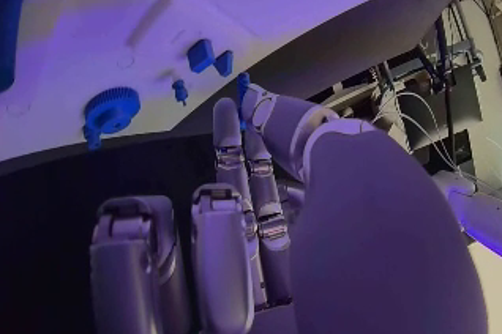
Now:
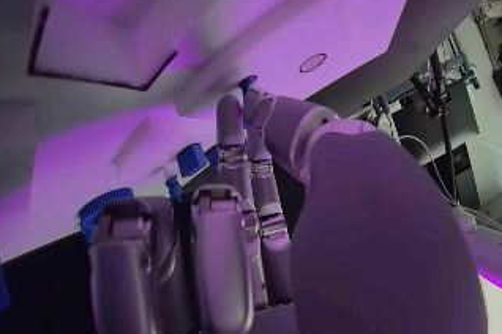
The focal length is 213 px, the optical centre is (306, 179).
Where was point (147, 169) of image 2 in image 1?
[156, 70]
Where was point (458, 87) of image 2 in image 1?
[464, 72]
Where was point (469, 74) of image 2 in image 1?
[475, 61]
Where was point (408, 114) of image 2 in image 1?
[411, 95]
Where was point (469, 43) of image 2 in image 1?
[478, 32]
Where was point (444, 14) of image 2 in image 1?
out of view
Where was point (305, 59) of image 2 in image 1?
out of view
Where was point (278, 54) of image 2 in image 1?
out of view
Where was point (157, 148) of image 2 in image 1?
[170, 34]
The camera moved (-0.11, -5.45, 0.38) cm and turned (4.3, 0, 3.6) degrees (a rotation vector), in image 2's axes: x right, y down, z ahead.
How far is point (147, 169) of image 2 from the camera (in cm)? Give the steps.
Same point in image 1: (156, 70)
Lens distortion: too large to triangulate
Depth by eye ≈ 15.6 cm
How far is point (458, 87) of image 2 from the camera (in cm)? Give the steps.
Same point in image 1: (464, 72)
Lens distortion: too large to triangulate
Depth by eye ≈ 120.1 cm
